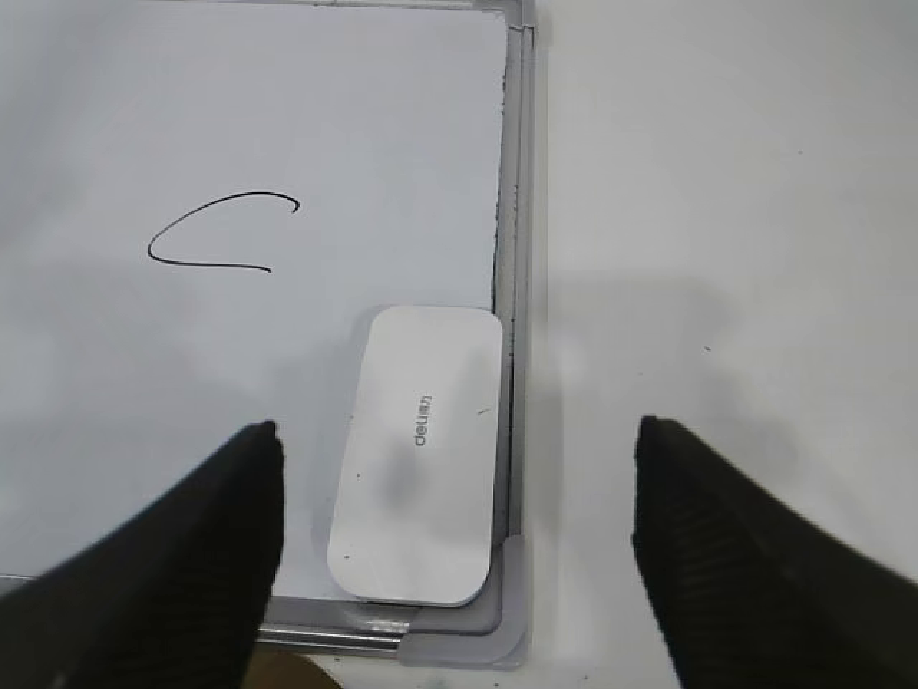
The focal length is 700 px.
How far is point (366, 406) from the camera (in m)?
0.294
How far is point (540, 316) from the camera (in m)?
0.364
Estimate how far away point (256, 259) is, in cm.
38.1
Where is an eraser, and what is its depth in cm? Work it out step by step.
Location: (419, 452)
Edge pixels: (403, 602), (432, 306)
Span in pixels = sqrt((432 - 403)^2 + (602 - 306)^2) = 297 px
True span ≈ 13.1 cm
Depth = focal length * true span / span in pixels = 700 * 13.1 / 297 = 30.9 cm
